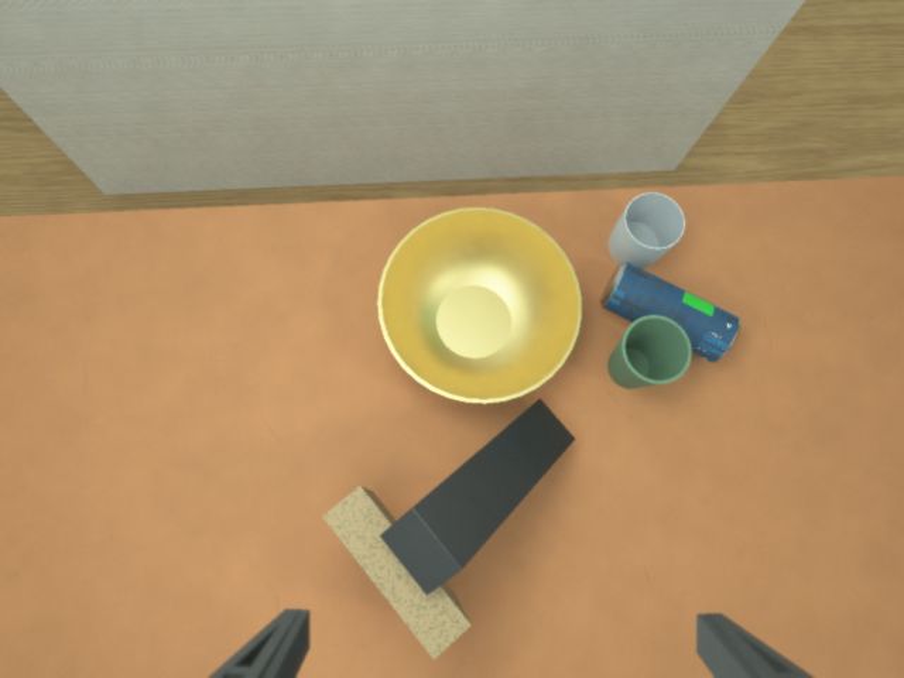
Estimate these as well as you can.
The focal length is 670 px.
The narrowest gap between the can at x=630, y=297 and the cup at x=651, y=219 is 0.7 centimetres.
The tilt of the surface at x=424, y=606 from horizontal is 0 degrees.
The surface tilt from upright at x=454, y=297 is 88 degrees.
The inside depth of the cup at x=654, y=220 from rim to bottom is 6.3 centimetres.
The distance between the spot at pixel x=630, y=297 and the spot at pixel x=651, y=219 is 11.0 centimetres.
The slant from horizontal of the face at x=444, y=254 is 50 degrees.
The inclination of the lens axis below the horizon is 75 degrees.
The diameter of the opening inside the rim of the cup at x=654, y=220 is 5.9 centimetres.
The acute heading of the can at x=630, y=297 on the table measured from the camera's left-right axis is 27 degrees.
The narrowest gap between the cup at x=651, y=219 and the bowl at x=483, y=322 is 7.1 centimetres.
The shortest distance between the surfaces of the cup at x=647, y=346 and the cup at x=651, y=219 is 7.5 centimetres.
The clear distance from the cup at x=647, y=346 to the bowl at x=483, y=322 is 4.0 centimetres.
